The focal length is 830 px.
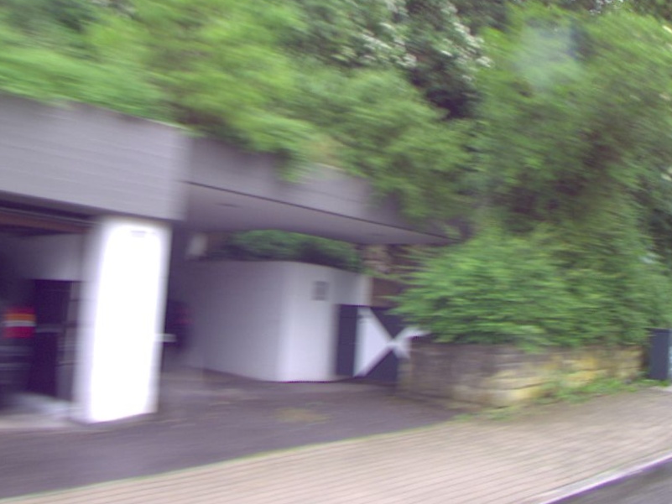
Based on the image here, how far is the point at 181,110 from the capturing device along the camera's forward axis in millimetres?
8938

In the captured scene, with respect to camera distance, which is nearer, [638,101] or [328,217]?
[638,101]

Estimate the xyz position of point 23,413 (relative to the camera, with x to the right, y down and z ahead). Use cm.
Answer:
(-304, 152, 773)

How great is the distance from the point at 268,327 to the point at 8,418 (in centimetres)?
531

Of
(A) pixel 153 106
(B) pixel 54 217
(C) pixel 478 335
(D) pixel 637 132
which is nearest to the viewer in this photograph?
(B) pixel 54 217

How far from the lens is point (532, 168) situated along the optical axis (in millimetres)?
10566

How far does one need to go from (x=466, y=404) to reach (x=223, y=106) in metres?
4.48

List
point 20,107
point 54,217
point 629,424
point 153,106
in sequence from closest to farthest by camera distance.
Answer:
point 20,107 < point 54,217 < point 153,106 < point 629,424

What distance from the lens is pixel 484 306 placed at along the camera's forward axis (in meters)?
10.2

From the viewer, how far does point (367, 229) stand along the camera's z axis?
12.4 metres

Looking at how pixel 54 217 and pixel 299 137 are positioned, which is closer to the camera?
pixel 54 217

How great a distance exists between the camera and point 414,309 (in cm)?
1068

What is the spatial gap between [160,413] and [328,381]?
14.2 feet

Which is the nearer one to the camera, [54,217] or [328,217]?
[54,217]

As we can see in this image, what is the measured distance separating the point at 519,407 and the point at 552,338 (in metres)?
0.90

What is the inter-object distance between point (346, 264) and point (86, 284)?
20.9ft

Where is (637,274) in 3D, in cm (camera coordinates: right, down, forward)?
(419, 32, 1269)

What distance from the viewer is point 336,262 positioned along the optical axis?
45.1 ft

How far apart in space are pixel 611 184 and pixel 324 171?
400 centimetres

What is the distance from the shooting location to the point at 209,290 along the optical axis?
1322cm

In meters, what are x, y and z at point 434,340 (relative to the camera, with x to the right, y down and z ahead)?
(1.19, 1.06, 10.67)

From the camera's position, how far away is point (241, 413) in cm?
833

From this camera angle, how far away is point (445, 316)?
1056 centimetres
